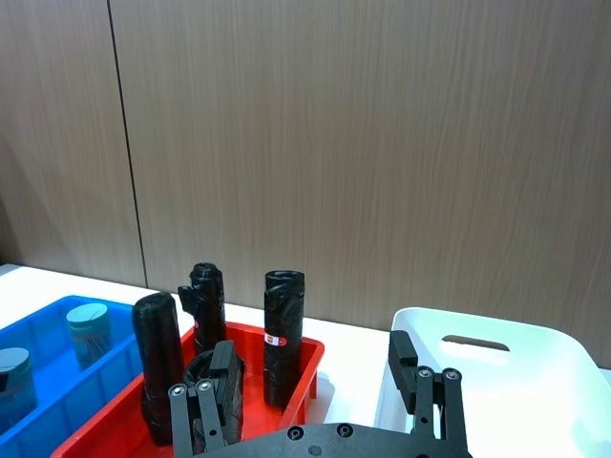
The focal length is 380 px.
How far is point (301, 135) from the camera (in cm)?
56.8
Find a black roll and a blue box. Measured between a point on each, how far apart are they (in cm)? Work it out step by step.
Black roll: at (284, 286), depth ≈ 41.8 cm
Blue box: at (71, 393), depth ≈ 38.4 cm
Gap in the image plane ≈ 24.3 cm
Depth gap = 41.8 - 38.4 = 3.4 cm
Distance = sqrt(gap in the image plane^2 + depth gap^2) = sqrt(24.3^2 + 3.4^2) = 24.5 cm
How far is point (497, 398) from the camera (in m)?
0.456
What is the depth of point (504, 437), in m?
0.419
